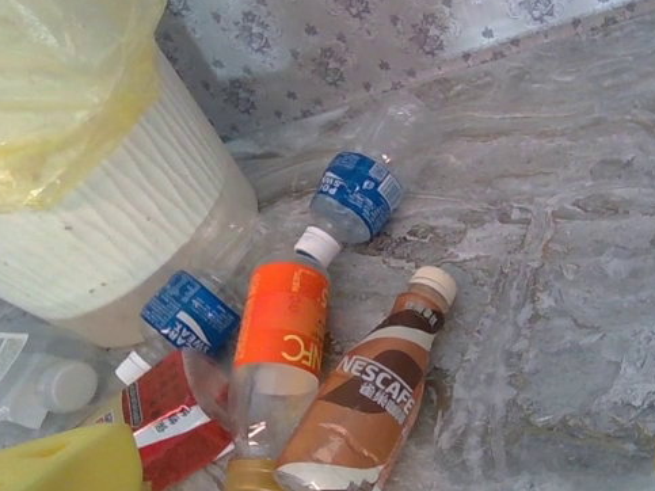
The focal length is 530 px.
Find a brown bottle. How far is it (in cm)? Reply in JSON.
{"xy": [341, 453], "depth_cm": 27.4}
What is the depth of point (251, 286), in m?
0.373
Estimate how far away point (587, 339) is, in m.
0.326
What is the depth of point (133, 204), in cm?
38.2
